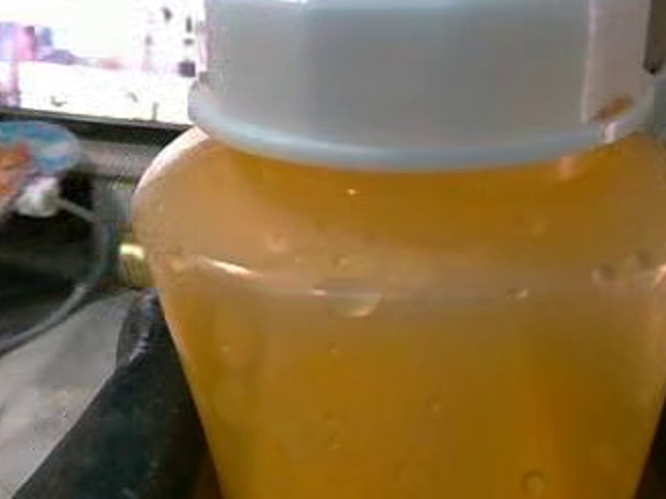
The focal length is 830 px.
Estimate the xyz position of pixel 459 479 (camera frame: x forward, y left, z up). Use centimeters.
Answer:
(6.2, -0.9, -1.7)

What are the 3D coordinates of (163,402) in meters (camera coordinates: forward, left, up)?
(0.065, 0.014, -0.012)

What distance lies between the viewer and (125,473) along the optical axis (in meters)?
0.059

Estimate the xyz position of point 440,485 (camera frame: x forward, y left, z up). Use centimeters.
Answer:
(6.2, -0.8, -1.8)

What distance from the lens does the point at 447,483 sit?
2.43 inches

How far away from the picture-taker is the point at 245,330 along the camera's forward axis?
0.060m

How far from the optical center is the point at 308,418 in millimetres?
61

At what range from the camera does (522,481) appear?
0.062m

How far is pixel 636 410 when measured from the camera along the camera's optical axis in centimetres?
6.3

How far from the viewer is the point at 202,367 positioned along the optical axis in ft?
0.209

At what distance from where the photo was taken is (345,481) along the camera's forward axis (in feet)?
0.206

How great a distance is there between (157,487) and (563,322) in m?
0.031

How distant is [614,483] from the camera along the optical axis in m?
0.065
